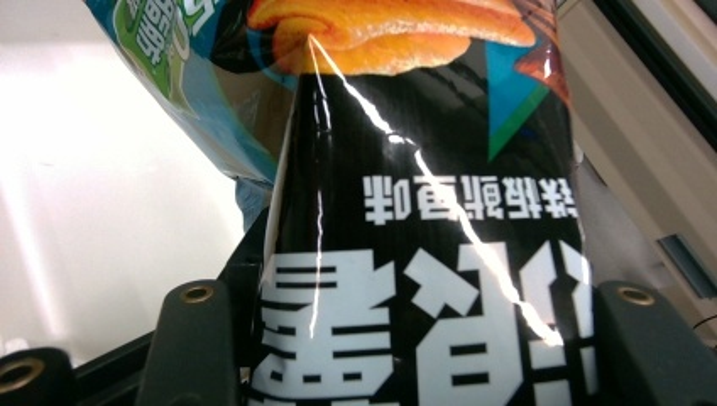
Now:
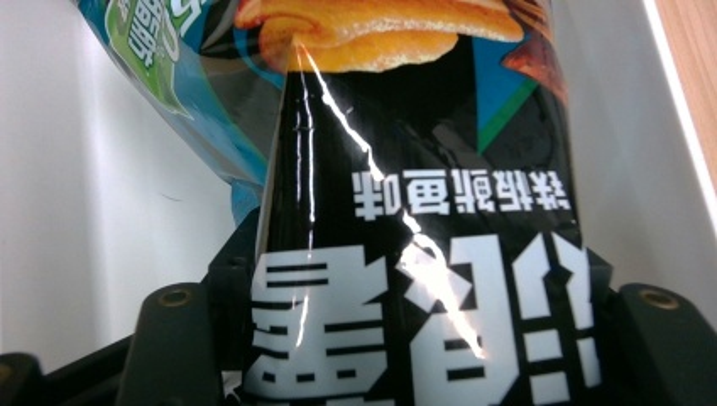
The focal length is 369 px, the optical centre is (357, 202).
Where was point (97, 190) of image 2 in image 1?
out of view
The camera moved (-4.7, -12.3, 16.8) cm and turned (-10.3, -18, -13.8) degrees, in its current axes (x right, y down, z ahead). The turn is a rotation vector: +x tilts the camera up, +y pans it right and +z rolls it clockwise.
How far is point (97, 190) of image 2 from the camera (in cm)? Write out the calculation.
Same point in image 1: out of view, so can't triangulate
Depth ≈ 13.8 cm
